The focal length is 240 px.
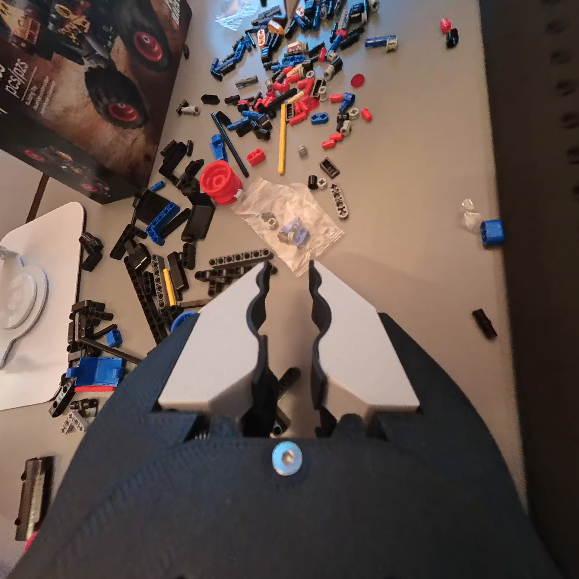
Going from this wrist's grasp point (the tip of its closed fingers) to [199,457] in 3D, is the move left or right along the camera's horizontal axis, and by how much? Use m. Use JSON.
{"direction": "left", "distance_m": 0.018}

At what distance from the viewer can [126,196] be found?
0.265m

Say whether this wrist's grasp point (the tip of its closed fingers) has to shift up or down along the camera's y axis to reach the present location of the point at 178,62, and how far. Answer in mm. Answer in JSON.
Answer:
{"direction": "up", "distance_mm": 259}

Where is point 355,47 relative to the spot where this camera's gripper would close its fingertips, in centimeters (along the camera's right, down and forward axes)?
(5.7, -19.5, 6.0)

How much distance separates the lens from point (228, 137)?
23.8 centimetres

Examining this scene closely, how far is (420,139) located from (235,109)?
7.09 inches

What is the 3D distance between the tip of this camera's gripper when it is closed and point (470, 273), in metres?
0.108

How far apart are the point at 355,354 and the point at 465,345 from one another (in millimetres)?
100

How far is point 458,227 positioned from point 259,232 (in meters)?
0.138

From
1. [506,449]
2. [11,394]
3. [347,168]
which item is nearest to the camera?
[506,449]

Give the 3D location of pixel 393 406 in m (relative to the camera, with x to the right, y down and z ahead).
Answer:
(0.027, 0.030, 0.062)

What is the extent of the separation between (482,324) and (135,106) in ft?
1.145

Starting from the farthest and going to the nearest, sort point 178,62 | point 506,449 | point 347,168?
point 178,62, point 347,168, point 506,449

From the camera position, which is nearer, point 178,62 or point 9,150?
point 9,150

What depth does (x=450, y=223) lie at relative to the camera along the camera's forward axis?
154mm

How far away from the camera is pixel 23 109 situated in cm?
17.0

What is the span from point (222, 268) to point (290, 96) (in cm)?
16.9

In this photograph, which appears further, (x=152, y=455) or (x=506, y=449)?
(x=506, y=449)

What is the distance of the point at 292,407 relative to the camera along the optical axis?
0.526ft

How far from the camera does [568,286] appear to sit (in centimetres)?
11.4

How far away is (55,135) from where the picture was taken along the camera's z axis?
0.190 m

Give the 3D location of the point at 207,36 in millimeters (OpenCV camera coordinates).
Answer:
(-97, -300, 288)

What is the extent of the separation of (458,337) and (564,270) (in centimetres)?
5.6

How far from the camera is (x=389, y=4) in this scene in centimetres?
21.0

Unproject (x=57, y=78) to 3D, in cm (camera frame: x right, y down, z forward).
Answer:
(-17.8, -16.1, 18.6)

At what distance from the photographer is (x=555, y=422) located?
0.108 m

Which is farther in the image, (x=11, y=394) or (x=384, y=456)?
(x=11, y=394)
